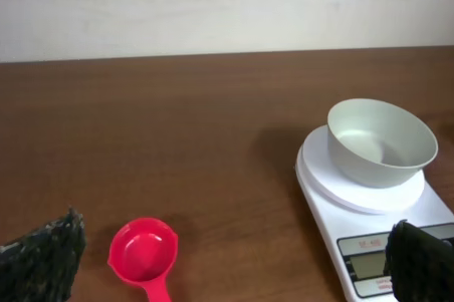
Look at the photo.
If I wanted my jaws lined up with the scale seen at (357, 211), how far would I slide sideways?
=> Right by 4.9 inches.
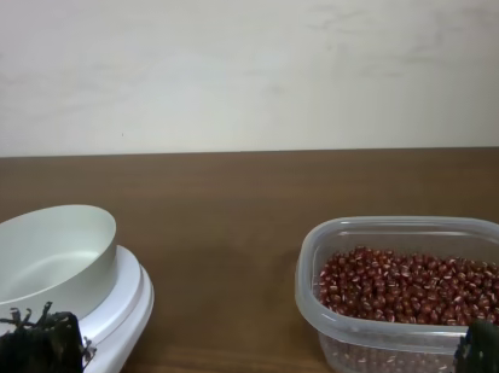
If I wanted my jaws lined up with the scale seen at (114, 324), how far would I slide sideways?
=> Left by 4.7 inches.
